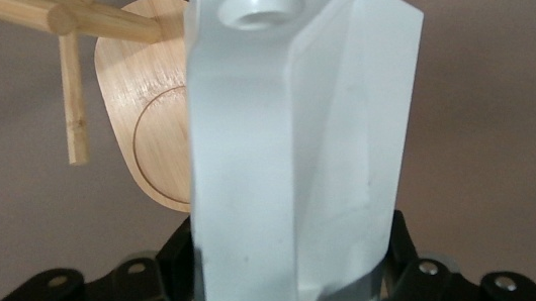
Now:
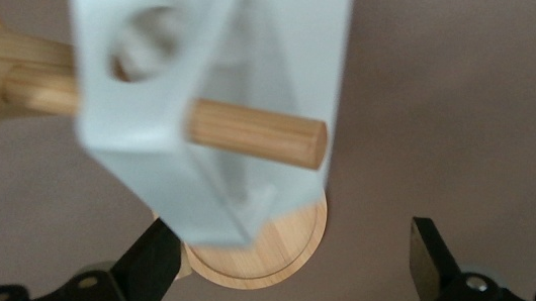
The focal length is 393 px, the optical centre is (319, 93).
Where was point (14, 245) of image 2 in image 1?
out of view
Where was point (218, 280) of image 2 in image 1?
[162, 201]
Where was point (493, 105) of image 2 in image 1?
[426, 72]
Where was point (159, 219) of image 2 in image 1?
on the gripper
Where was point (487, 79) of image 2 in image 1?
[423, 47]
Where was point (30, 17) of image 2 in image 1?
out of view
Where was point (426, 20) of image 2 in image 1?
out of view
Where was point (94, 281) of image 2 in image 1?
on the gripper
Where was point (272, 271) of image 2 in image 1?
hidden
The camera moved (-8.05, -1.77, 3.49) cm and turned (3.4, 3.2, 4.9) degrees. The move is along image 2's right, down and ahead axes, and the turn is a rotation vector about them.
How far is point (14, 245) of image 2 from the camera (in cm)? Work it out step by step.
Same point in image 1: out of view, so can't triangulate
Depth by eye ≈ 33.4 cm
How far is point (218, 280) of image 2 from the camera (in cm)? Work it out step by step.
Same point in image 1: (162, 201)
Lens distortion: small
Without the rotation = (162, 201) rotated by (-3.4, -3.2, -4.9) degrees = (144, 244)
Disparity in x = 144 - 218 = -74 px
Pixels from centre = 144 - 319 = -175 px
Depth = (focal length * move right - pixels from centre * move ahead) / disparity = (393 * (-8.05) - (-175) * 3.49) / (-74) = (-3163.65 - (-610.75)) / (-74) = -2552.9 / (-74) = 34.5 cm
